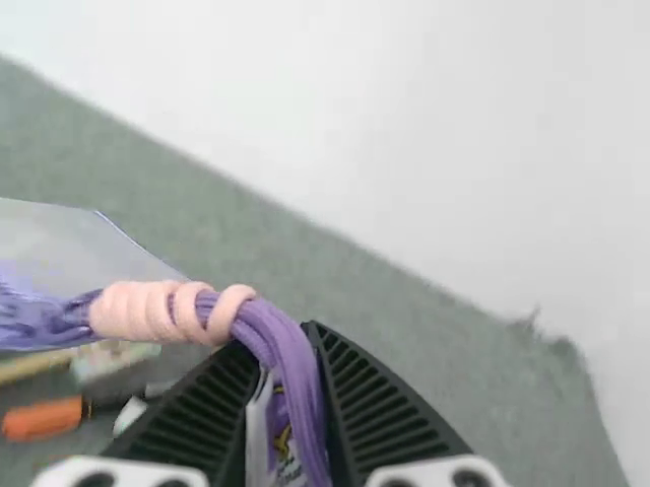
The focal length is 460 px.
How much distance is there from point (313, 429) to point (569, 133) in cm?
50.6

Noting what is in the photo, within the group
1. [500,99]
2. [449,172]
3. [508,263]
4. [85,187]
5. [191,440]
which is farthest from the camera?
[508,263]

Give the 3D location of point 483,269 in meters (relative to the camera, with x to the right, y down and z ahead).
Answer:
(0.198, 0.034, 0.610)

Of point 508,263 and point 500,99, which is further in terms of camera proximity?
point 508,263

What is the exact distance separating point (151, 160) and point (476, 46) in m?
0.364

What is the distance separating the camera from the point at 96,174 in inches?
17.90

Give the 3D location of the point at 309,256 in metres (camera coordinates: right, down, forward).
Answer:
(-0.030, 0.014, 0.524)

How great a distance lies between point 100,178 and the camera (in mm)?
453

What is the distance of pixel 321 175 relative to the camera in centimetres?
55.0

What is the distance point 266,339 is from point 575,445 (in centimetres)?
52.6

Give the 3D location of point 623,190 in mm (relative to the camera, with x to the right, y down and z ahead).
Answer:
(337, -63, 538)

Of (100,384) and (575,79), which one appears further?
(575,79)

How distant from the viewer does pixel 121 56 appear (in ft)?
1.609

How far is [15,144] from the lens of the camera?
1.412 feet

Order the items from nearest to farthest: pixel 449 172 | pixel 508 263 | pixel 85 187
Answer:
pixel 85 187, pixel 449 172, pixel 508 263

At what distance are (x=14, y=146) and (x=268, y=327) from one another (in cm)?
44.2

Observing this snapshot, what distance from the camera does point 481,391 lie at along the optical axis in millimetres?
497

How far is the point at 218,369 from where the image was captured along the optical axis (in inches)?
3.98

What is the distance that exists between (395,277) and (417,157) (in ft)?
0.496

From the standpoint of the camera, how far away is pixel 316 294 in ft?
1.584

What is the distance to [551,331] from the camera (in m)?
0.655

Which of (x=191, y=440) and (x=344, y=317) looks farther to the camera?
(x=344, y=317)

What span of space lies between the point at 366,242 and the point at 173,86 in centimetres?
29.2
